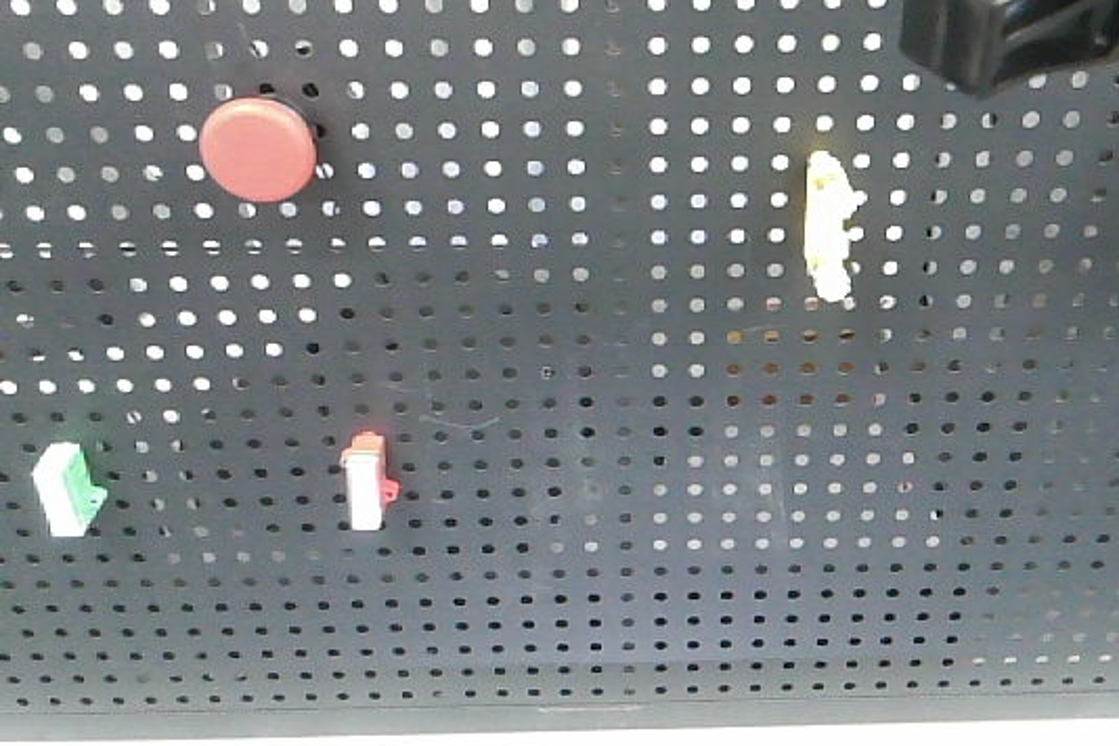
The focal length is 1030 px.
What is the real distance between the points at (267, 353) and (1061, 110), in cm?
33.3
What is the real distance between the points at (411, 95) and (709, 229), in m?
0.125
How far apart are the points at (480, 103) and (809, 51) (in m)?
0.123
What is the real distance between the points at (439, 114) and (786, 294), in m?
0.156
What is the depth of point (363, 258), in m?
0.408
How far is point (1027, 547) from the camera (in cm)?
48.6
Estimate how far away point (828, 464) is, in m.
0.459
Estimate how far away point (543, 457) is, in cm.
45.6
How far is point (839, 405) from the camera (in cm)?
44.6
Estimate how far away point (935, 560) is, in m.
0.487
